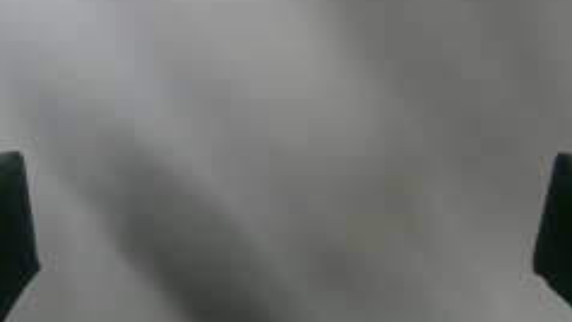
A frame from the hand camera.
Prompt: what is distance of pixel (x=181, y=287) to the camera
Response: 0.12 m

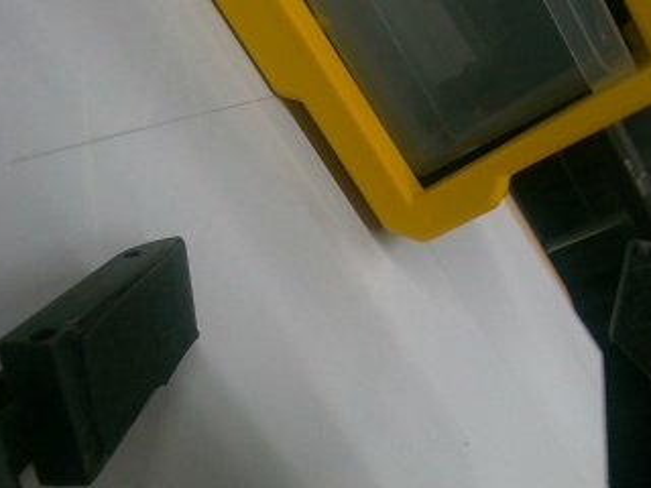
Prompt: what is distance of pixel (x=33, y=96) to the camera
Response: 0.11 m

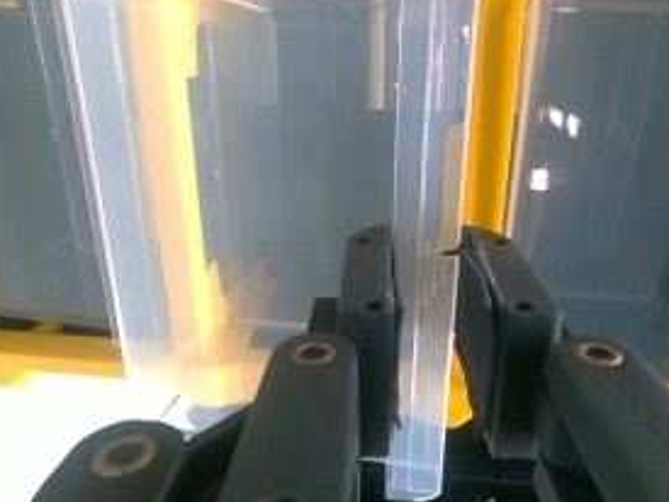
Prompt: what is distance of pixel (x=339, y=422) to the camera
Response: 0.06 m

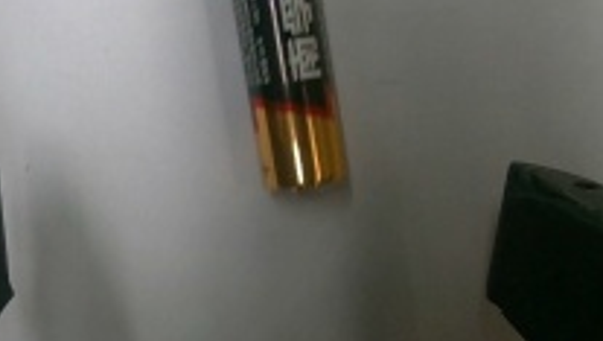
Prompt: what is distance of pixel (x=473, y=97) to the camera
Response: 0.12 m

